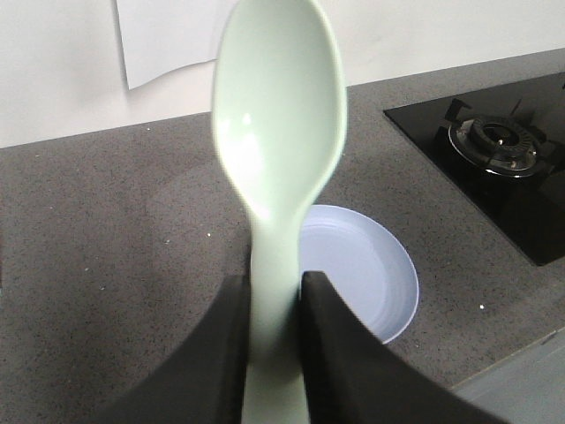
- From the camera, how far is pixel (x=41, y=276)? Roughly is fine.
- 55 centimetres.
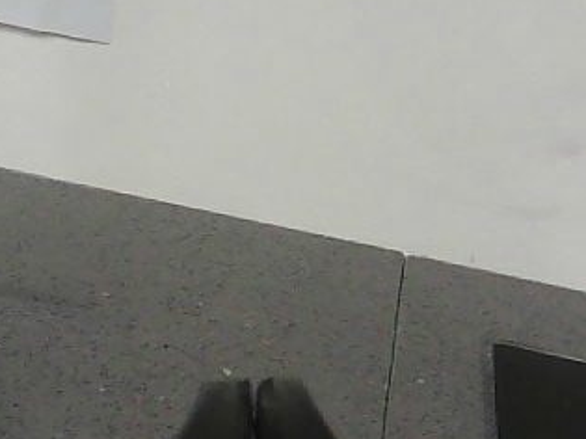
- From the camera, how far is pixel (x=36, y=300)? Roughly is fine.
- 54 centimetres.
